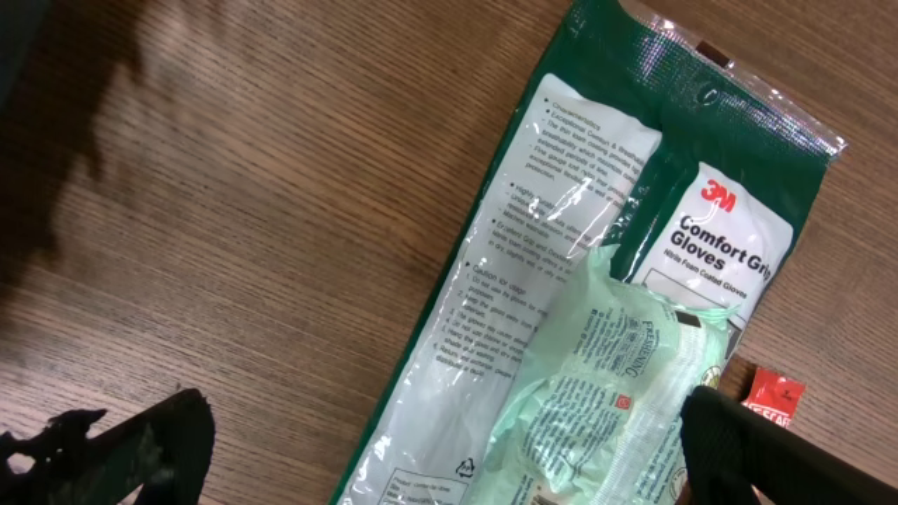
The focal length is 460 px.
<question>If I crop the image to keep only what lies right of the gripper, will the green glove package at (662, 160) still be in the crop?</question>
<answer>yes</answer>
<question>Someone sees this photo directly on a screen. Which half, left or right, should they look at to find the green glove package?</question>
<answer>right</answer>
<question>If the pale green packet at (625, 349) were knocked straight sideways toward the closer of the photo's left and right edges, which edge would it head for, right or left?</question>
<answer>right</answer>
